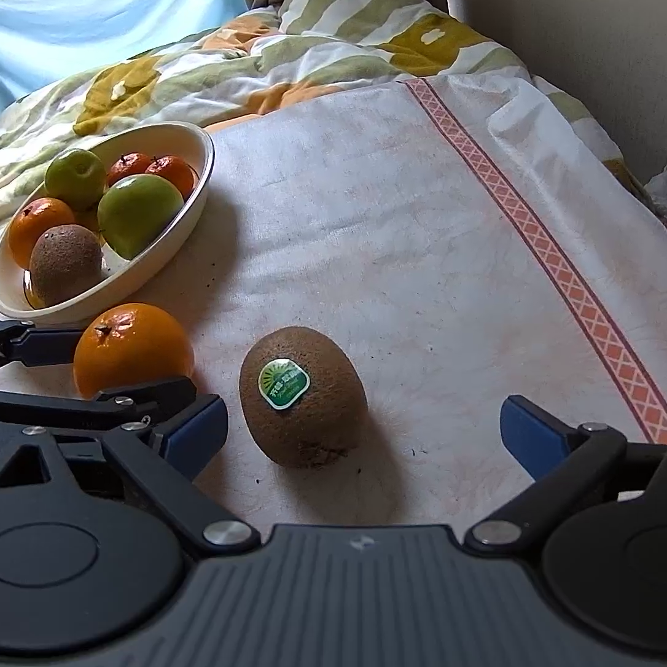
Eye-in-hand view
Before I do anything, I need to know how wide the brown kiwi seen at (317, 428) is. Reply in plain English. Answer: The estimated width of the brown kiwi seen at (317, 428) is 48mm.
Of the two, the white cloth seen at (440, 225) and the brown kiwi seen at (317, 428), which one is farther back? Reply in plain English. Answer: Measured from the camera, the farther of the white cloth seen at (440, 225) and the brown kiwi seen at (317, 428) is the white cloth.
